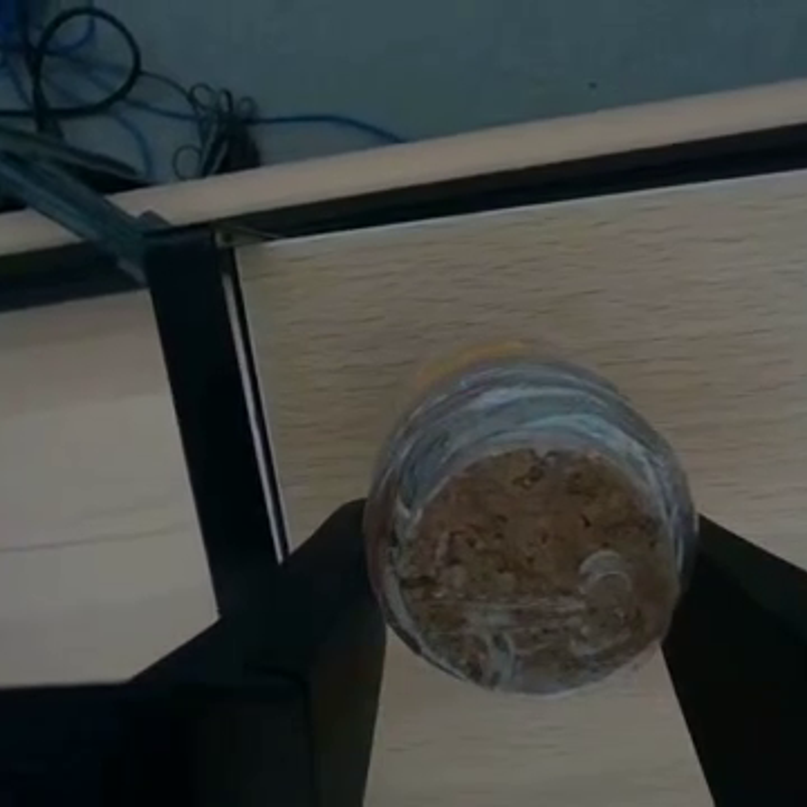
What width must the gripper clear to close on the small jar (millimeters)? No need to be exact. Answer in a sentence. -> I'd estimate 39 mm.
the depth at the small jar (millimeters)? No need to be exact. Tell me briefly. -> 82 mm.
